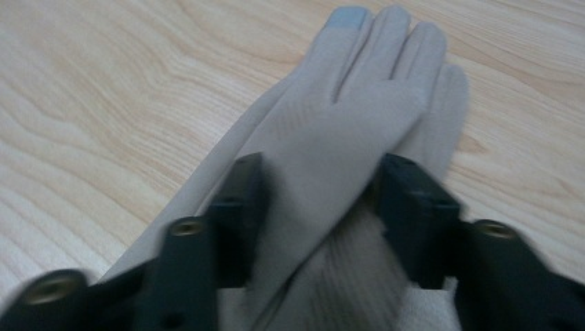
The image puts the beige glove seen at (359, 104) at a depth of 10.2 centimetres.
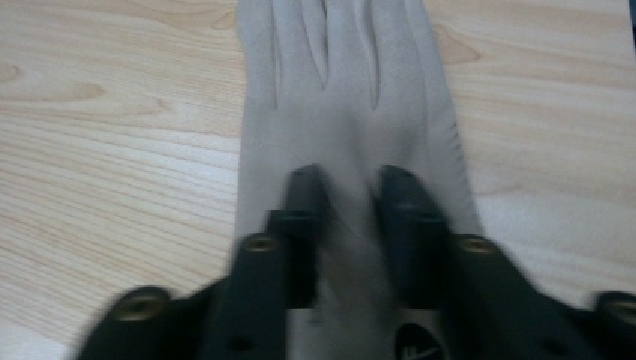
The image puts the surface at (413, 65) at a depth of 12.5 centimetres.
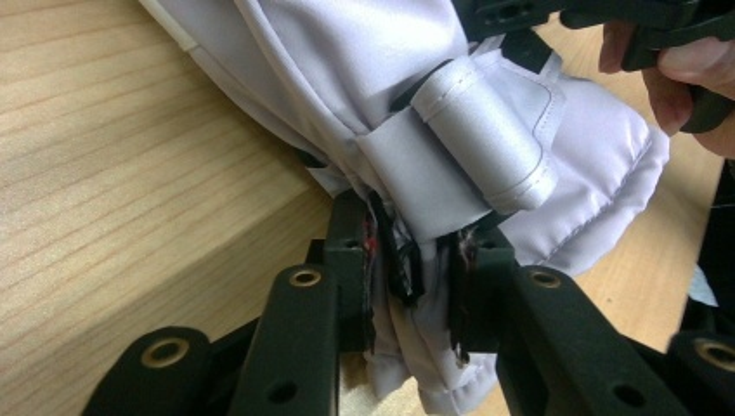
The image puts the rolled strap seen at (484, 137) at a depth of 7.1 centimetres.
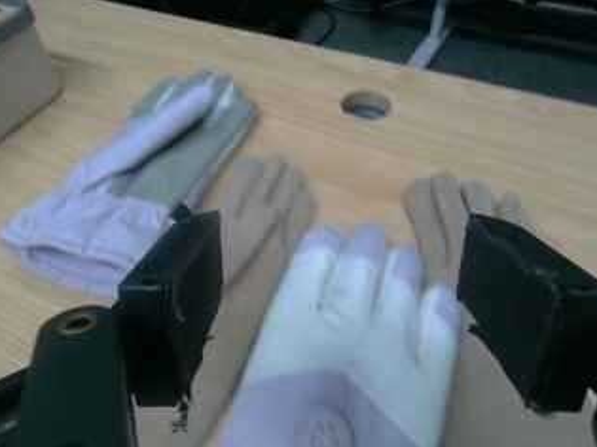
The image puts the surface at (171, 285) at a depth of 7.1 centimetres.
